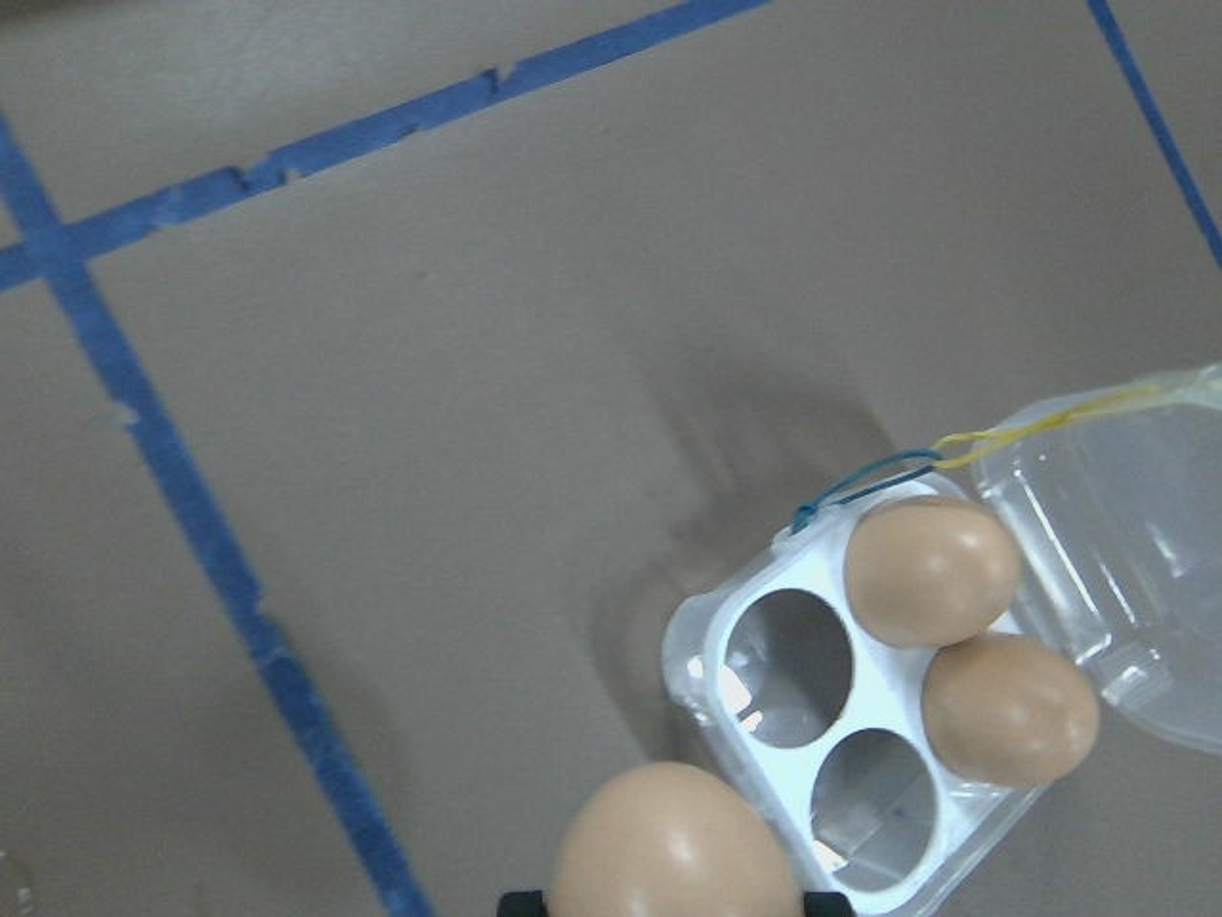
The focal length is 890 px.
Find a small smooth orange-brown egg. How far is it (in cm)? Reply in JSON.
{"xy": [663, 845], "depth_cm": 14.1}
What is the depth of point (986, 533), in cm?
24.0
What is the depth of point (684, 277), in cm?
28.2
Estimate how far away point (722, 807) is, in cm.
15.0
